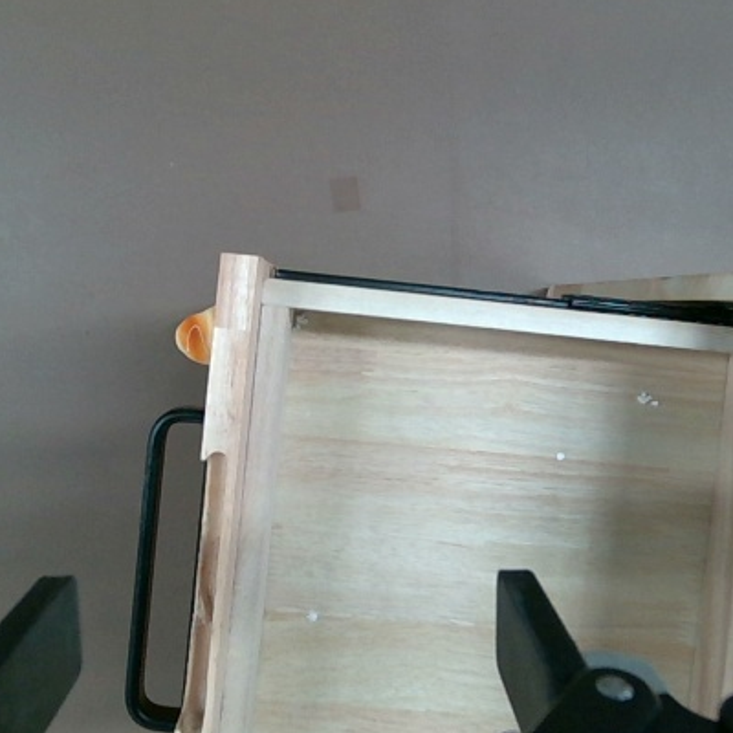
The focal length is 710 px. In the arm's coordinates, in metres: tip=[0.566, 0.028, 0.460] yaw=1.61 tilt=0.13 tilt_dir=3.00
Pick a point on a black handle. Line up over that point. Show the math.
Black handle: at (156, 717)
Where the gripper would land: (302, 398)
Gap right in the picture ~ -0.076 m
Gap up in the picture ~ -0.154 m
Picture right, in the arm's axes = (cos(yaw), sin(yaw)) = (cos(1.61), sin(1.61)) = (-0.039, 0.999)
Picture up, in the arm's axes = (-sin(yaw), cos(yaw)) = (-0.999, -0.039)
Move = gap right * picture right + gap up * picture up = -0.076 * (-0.039, 0.999) + (-0.154) * (-0.999, -0.039) = (0.157, -0.070) m
Target = tip + move = (0.566, 0.028) + (0.157, -0.070) = (0.723, -0.042) m
Distance to move = sqrt(0.157**2 + (-0.070)**2) = 0.172 m
Already lined up (within 0.02 m)? 0.172 >= 0.02, so no
